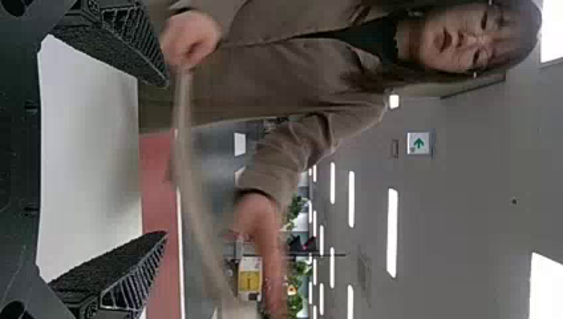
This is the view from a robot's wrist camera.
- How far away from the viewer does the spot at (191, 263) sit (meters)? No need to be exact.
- 3.46 m
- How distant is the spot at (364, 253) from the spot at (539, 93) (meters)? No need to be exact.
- 4.29 m
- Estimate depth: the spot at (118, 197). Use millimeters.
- 488 mm
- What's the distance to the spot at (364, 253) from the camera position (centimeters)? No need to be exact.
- 544 cm
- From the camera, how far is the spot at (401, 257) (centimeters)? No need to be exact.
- 382 cm
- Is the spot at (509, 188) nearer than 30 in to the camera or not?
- no
